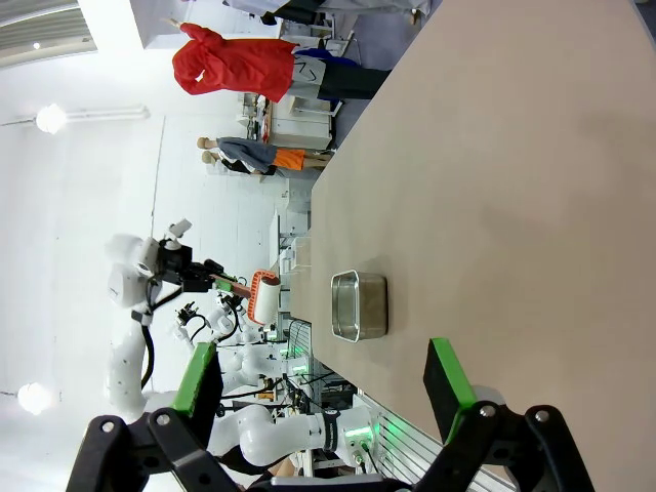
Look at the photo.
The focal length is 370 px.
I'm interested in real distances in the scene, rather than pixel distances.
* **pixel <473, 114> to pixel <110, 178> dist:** 213.3 in
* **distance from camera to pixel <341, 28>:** 148.6 in
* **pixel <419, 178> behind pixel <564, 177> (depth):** 10.1 in
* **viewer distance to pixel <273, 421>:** 39.0 in
